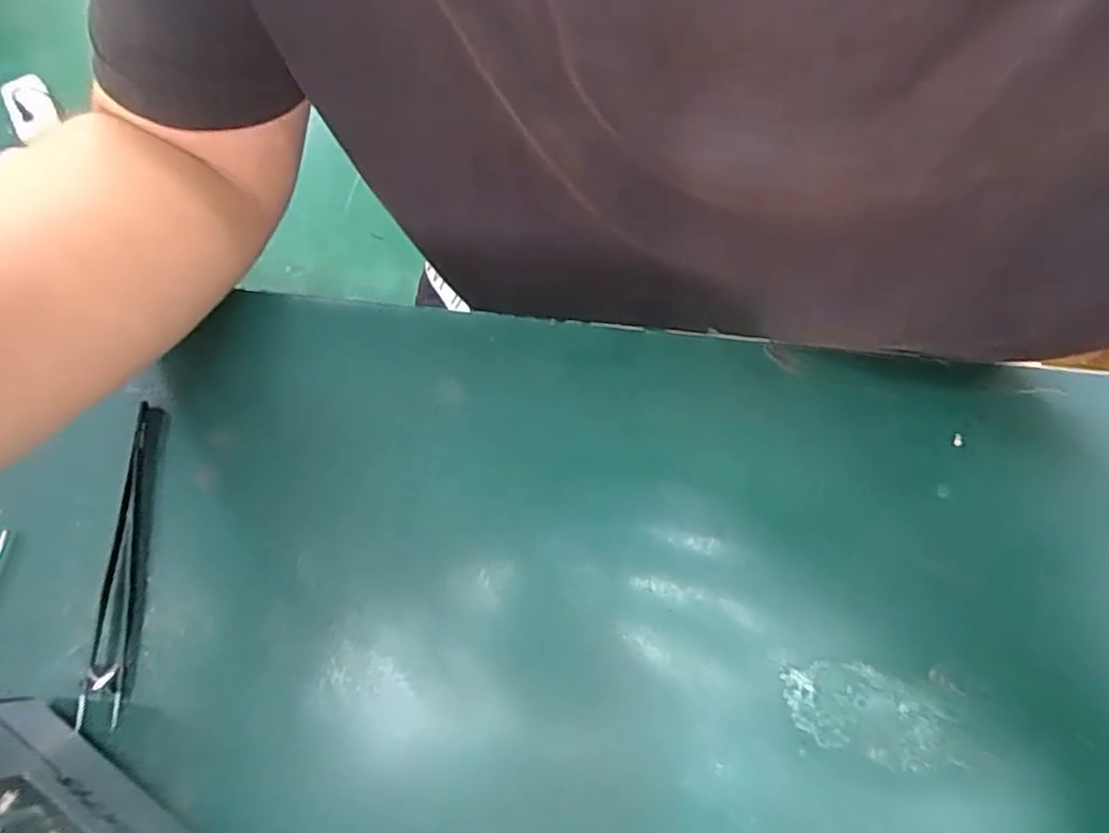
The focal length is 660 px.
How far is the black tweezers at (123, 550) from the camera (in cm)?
28.2
